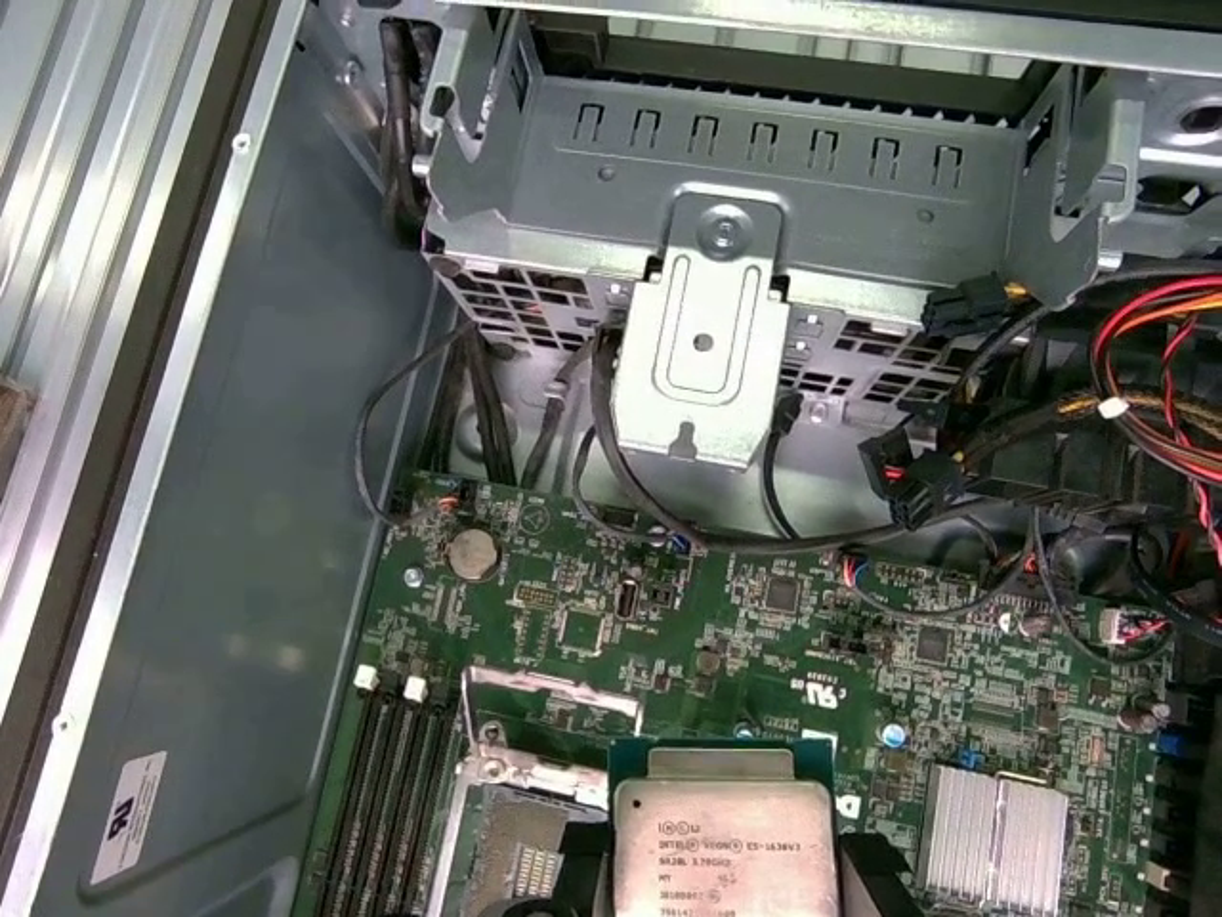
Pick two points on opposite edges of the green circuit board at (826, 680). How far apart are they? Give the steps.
True size ≈ 27.0 cm
Endpoints: (385, 548), (1151, 779)
Size in the image = √((1151 − 385)² + (779 − 548)²) = 800 px
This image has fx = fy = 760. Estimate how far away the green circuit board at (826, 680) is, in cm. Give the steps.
Distance = focal length × true size ÷ size in the image = 760 × 27.0 ÷ 800 = 25.6 cm
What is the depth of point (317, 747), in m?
0.255
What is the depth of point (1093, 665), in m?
0.252
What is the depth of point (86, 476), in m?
0.160
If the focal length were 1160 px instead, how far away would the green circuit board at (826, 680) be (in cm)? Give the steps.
Distance = focal length × true size ÷ size in the image = 1160 × 27.0 ÷ 800 = 39.1 cm
